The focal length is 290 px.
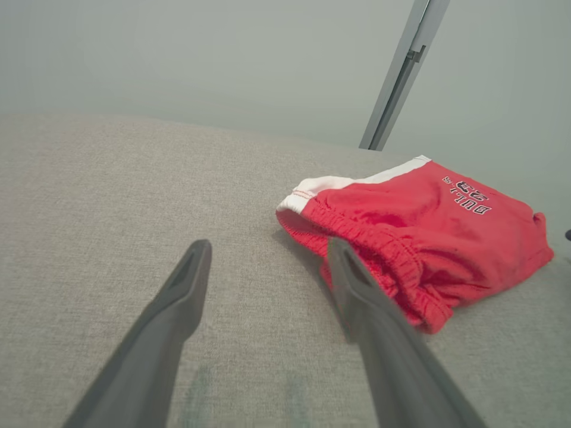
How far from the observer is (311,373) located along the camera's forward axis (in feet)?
0.510

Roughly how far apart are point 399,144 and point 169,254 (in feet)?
2.418

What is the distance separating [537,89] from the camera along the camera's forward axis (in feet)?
2.387

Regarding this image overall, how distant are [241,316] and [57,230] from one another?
0.472ft

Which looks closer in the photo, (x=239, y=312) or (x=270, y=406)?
(x=270, y=406)

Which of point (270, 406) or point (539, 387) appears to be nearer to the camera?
point (270, 406)

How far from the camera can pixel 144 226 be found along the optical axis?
0.212 m

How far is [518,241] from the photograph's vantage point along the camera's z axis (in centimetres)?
24.1

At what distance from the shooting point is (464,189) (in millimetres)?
334

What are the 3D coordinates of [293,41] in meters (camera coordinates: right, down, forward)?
(0.015, -0.350, 0.605)

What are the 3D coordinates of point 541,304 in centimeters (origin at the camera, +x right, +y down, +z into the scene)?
(20.6, 7.3, 23.4)

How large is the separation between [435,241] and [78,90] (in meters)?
0.719

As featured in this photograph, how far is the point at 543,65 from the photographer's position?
2.278 ft

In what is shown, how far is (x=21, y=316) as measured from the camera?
14.5 cm

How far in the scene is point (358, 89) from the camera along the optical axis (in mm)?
684

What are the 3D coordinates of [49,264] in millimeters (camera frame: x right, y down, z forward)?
(-148, 32, 172)

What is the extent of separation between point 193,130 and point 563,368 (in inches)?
16.65

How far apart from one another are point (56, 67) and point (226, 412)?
716mm

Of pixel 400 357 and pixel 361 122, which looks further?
pixel 361 122

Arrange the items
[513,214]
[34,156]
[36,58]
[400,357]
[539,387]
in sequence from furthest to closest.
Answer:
[36,58] → [513,214] → [34,156] → [539,387] → [400,357]

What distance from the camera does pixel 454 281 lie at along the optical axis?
0.597 feet

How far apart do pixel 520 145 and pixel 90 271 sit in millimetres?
1025

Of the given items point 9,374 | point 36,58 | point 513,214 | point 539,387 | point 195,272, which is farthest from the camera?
point 36,58
